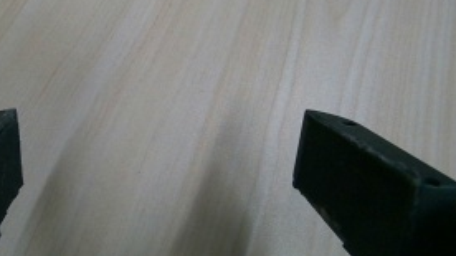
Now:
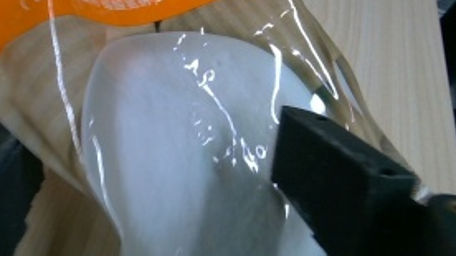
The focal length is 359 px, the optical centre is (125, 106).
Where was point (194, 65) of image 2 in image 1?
out of view
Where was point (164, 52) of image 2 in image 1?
out of view
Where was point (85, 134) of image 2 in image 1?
out of view
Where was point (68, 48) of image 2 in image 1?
out of view
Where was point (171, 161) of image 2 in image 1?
out of view
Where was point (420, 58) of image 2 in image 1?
out of view
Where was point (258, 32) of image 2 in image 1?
out of view
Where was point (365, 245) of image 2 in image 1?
on the gripper
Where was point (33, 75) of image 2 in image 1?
out of view
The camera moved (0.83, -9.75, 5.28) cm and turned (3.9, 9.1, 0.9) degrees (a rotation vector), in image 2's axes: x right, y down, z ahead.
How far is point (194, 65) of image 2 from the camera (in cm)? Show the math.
Same point in image 1: out of view, so can't triangulate
Estimated depth ≈ 9.6 cm
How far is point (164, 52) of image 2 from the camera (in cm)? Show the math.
Same point in image 1: out of view, so can't triangulate
Estimated depth ≈ 9.5 cm
